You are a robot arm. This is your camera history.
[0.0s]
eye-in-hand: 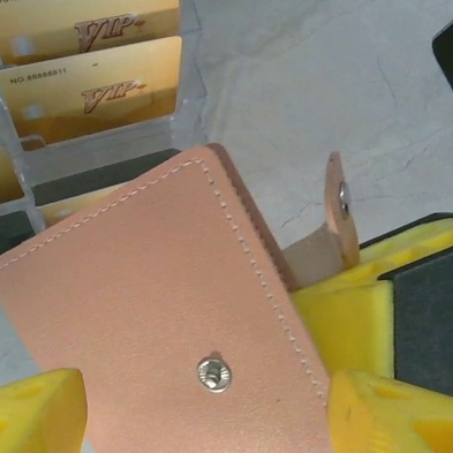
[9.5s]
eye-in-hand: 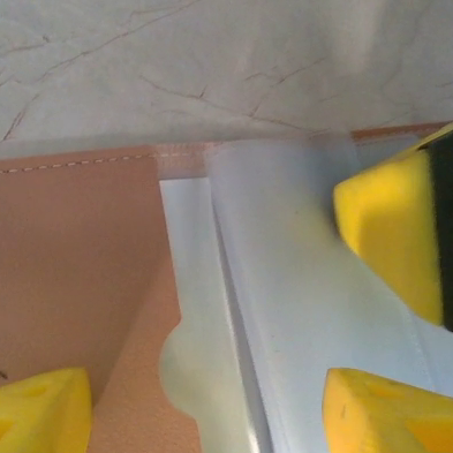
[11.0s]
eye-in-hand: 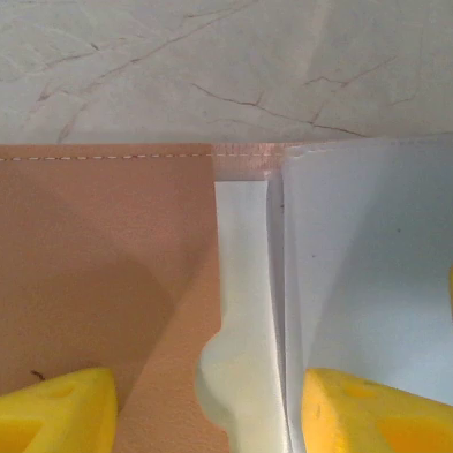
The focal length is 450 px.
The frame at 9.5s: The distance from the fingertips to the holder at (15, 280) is 0.048 metres.
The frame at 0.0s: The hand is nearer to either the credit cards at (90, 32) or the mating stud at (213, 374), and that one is the mating stud.
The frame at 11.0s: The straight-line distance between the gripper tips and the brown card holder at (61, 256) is 0.041 metres.
